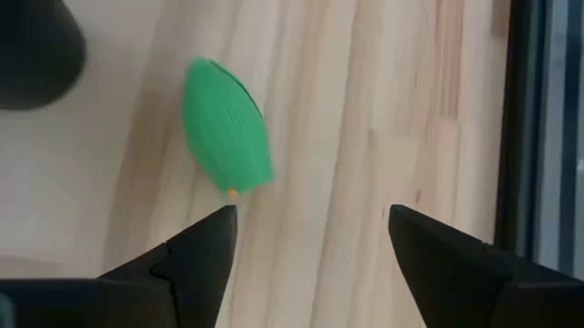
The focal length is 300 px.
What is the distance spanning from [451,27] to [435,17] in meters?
0.016

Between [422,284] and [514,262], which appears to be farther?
[422,284]

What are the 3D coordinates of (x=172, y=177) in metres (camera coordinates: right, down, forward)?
(-0.082, 0.007, 0.206)

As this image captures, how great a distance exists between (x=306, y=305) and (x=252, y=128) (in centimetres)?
12.9

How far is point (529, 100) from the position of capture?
240 millimetres

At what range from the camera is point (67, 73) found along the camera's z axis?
18.9 centimetres

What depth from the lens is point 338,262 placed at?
215 mm

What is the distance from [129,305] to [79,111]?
0.208m

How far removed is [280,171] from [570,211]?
0.251 meters

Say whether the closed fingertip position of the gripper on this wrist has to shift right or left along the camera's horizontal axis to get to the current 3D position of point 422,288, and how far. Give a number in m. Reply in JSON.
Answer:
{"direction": "right", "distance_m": 0.028}

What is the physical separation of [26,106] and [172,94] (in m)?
0.086

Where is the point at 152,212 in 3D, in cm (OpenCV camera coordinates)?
(-9.3, 3.1, 20.1)

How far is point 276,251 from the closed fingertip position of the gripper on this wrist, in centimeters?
11.0

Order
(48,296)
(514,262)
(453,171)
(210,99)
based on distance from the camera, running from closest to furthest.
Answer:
(48,296), (514,262), (210,99), (453,171)

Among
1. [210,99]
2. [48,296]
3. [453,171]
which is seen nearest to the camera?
[48,296]

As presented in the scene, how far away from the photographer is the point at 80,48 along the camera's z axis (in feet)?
0.654

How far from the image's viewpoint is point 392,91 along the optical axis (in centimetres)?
23.8

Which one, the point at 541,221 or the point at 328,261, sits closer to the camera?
the point at 328,261

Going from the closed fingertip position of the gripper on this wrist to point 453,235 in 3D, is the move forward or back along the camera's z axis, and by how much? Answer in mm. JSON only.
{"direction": "back", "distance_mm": 29}

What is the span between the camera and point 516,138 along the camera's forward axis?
0.769 ft

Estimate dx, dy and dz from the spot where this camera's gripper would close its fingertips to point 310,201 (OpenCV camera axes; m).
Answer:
(0.004, 0.007, 0.108)

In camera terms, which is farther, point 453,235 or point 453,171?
point 453,171

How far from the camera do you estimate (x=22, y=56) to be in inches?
5.74

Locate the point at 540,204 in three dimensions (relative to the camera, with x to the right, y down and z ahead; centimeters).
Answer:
(21.0, 3.2, 24.6)

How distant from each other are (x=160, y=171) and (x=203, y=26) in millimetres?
114

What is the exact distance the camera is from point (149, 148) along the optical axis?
206 millimetres

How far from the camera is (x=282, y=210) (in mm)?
214
